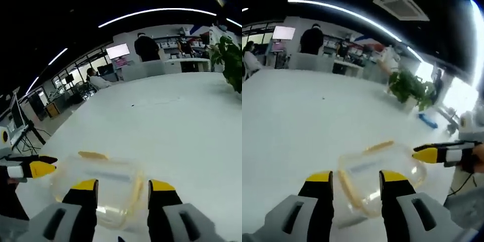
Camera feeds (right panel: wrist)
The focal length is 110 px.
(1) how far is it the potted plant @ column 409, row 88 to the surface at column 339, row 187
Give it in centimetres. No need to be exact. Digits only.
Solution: 67
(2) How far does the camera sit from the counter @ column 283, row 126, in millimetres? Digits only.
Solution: 233
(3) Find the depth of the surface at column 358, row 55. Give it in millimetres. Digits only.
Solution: 4343
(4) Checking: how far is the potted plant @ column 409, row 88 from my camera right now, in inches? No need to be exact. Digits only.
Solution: 25
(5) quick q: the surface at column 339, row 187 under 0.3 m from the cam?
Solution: Yes
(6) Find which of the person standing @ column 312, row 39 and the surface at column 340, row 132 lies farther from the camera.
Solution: person standing @ column 312, row 39
